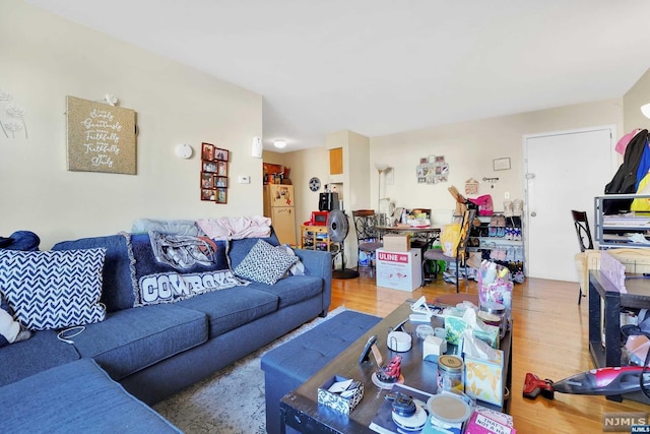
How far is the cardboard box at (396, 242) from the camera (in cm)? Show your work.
Endpoints: (382, 242), (410, 243)
Physical size: about 35.2 cm
Size in pixels = sqrt((410 - 382)^2 + (243 - 242)^2) = 28 px
Focal length: about 280 px
Depth = focal length * physical size / size in pixels = 280 * 35.2 / 28 = 352.0 cm
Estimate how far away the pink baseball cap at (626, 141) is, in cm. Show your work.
Endpoints: (638, 128), (620, 155)
Physical size: about 30.7 cm
Size in pixels = sqrt((638 - 620)^2 + (155 - 128)^2) = 32 px
Depth = focal length * physical size / size in pixels = 280 * 30.7 / 32 = 268.6 cm
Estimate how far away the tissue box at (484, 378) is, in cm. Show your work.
Endpoints: (498, 350), (498, 407)
Physical size: about 17.7 cm
Size in pixels = 407 - 350 = 57 px
Depth = focal length * physical size / size in pixels = 280 * 17.7 / 57 = 86.9 cm
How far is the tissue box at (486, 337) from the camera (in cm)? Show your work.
Endpoints: (474, 334), (499, 334)
Physical size: about 9.6 cm
Size in pixels = 499 - 474 = 25 px
Depth = focal length * physical size / size in pixels = 280 * 9.6 / 25 = 107.5 cm
